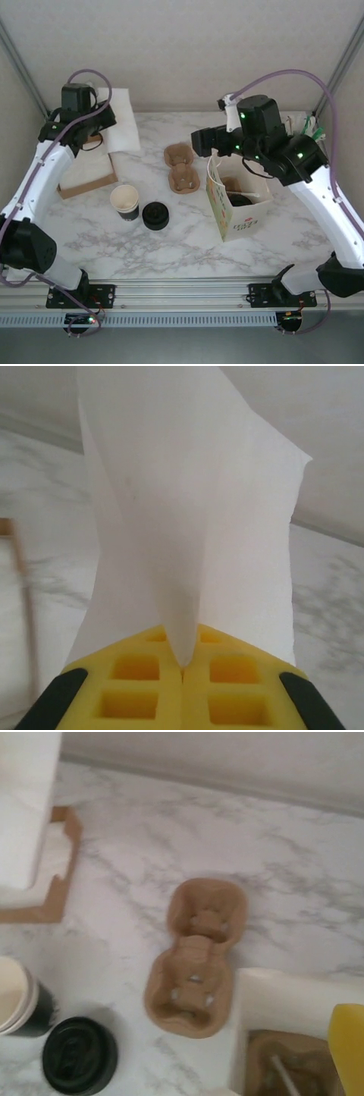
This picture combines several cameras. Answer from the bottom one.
(1) What's the spacing between the jaw tips and the brown carrier at pixel 261,1066?
Solution: Approx. 0.357 meters
